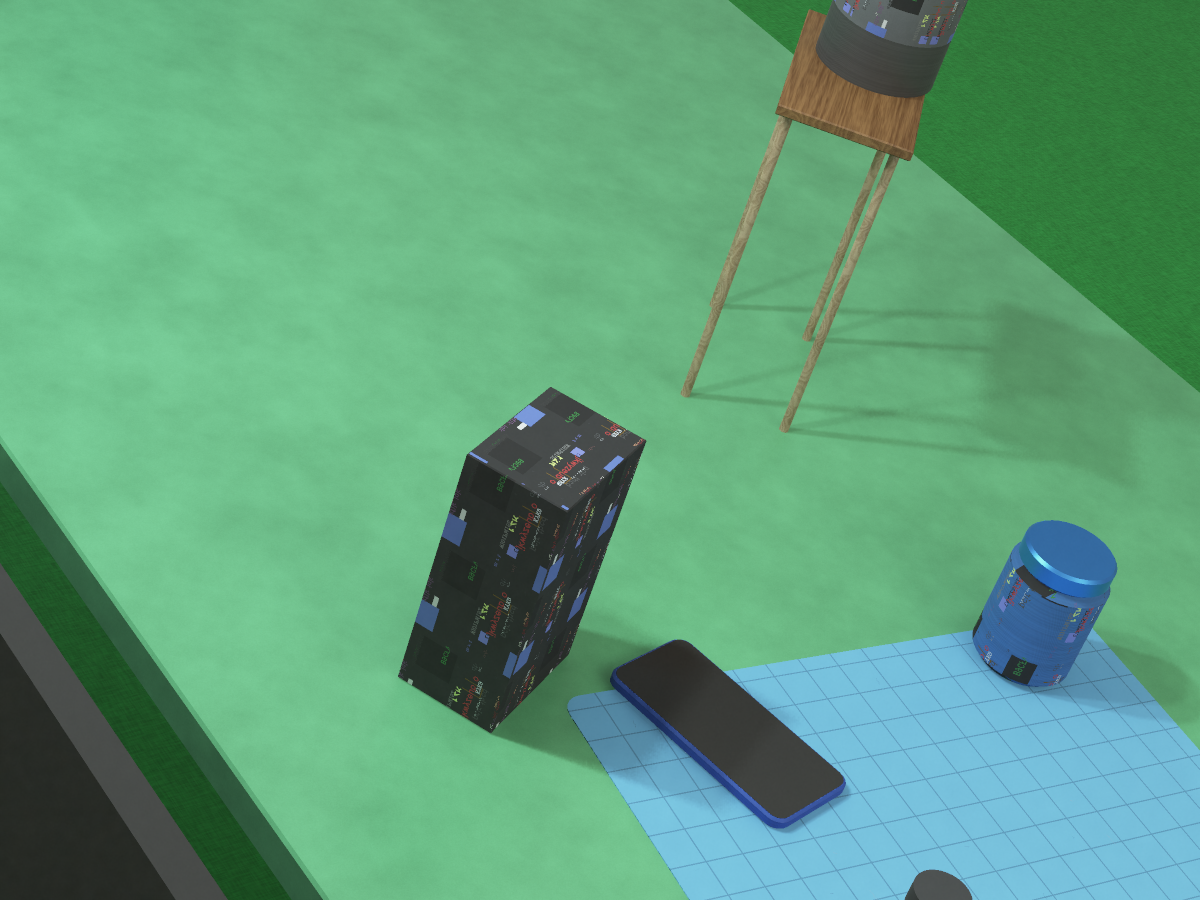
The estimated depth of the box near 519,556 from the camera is 1.32 m.
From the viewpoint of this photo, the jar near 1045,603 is 1.52 m away.
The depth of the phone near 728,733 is 1.43 m.
